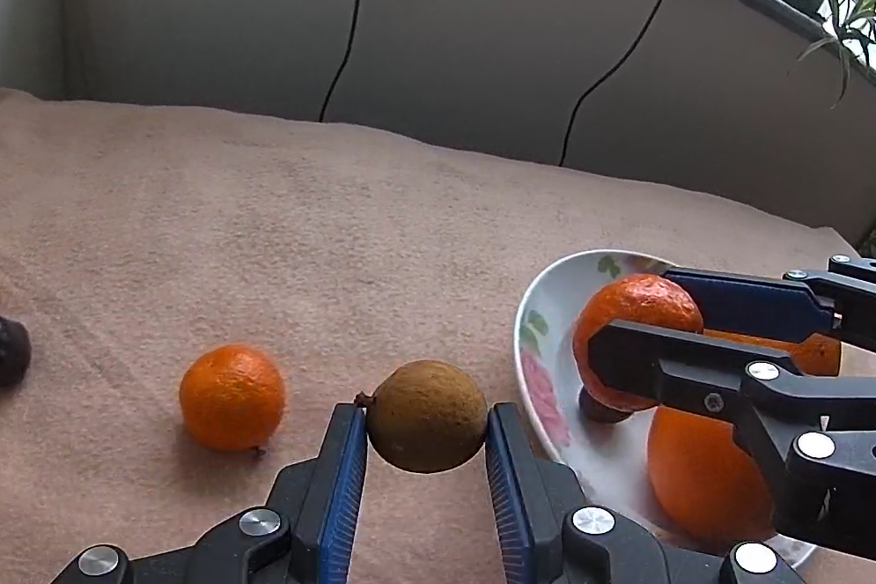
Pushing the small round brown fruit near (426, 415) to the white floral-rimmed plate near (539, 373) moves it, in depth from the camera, farther
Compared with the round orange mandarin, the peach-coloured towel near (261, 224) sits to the left in the photo.
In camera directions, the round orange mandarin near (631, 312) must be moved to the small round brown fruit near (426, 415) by 0.06 meters left, 0.02 meters down and 0.03 meters back.
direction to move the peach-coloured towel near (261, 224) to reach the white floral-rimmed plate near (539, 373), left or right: right
